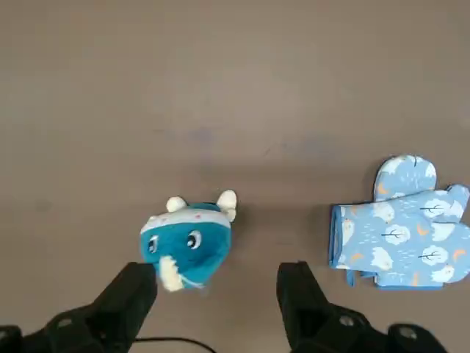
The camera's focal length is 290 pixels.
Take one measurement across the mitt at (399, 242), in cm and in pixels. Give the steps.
Actual size ≈ 26.3 cm
Edge pixels: (399, 156), (399, 290)
Size in the image = 290 − 156 = 134 px
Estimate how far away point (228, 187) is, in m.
0.552
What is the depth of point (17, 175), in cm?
56.9
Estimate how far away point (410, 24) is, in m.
0.489
